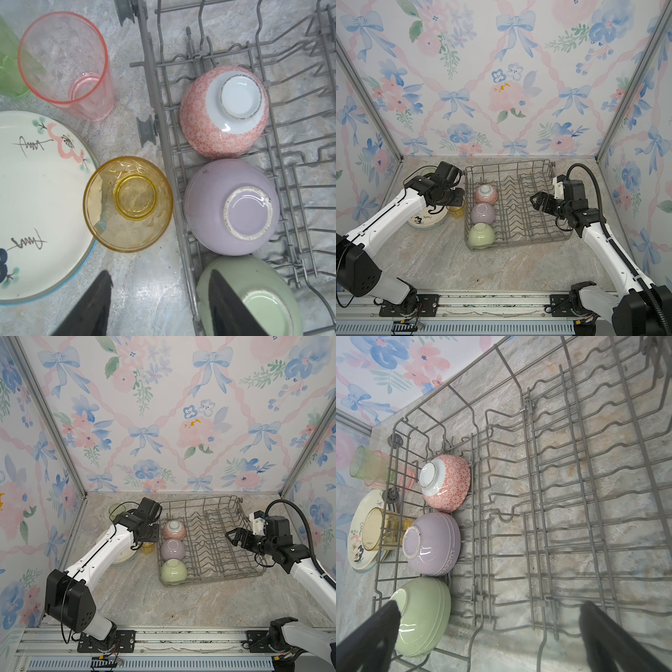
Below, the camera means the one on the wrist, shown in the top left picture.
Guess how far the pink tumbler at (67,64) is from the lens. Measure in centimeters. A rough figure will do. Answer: 26 cm
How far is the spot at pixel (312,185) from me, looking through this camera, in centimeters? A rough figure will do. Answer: 28 cm
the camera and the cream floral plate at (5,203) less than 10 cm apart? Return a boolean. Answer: false
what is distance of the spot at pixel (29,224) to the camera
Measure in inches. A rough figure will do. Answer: 9 in
